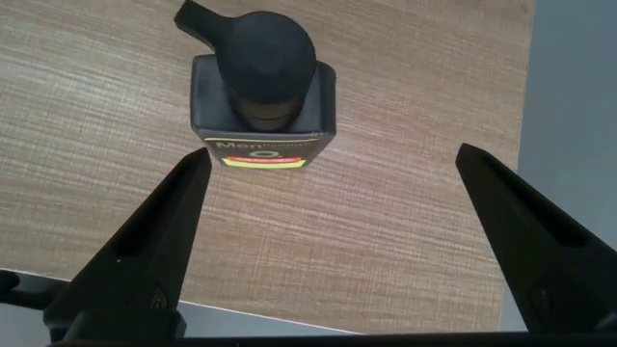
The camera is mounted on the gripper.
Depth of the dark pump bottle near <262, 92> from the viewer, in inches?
Roughly 4.0 in
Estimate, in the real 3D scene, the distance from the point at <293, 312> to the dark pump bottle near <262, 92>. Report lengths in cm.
Roughly 17.1 cm
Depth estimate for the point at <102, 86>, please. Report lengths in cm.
Roughly 21.6 cm
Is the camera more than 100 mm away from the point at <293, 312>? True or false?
True
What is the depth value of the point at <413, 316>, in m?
Roughly 0.233 m
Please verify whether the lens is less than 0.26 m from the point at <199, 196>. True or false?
True
